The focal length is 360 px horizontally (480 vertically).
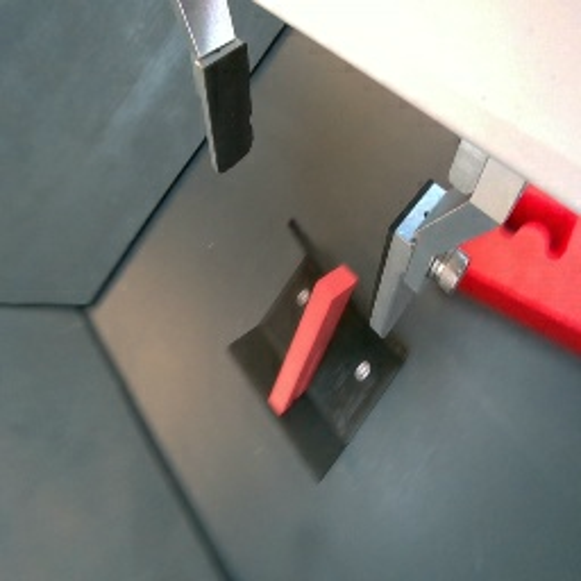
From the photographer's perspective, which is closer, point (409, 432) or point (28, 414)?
point (409, 432)

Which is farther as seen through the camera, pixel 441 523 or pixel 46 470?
pixel 46 470

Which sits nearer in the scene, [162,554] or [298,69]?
[162,554]

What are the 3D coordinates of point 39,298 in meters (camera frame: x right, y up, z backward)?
(-0.284, -0.007, -0.408)

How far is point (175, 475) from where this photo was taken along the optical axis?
362 millimetres

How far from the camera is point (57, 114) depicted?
1.206 feet

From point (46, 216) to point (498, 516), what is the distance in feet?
1.600

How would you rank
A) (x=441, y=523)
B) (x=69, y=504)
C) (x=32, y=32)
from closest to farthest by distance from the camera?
1. (x=441, y=523)
2. (x=69, y=504)
3. (x=32, y=32)

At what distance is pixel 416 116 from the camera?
34.9 centimetres

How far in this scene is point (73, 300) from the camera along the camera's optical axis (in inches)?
16.46

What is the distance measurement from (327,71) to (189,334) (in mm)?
262

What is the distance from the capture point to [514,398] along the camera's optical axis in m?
0.288

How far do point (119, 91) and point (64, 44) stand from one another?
57 mm

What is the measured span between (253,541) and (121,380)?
0.645 feet

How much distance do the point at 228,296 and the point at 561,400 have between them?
0.992ft

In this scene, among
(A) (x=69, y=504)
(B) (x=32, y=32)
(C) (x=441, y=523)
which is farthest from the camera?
(B) (x=32, y=32)

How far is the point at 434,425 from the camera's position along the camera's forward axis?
0.989 ft

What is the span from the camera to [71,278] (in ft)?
1.348

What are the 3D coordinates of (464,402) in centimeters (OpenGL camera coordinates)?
(15.2, -7.1, -29.8)

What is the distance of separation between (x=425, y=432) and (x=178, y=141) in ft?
1.119

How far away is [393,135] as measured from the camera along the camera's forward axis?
352 mm

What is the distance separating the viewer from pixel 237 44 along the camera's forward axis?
14.2cm

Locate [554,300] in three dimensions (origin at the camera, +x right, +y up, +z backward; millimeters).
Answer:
(191, -5, -247)
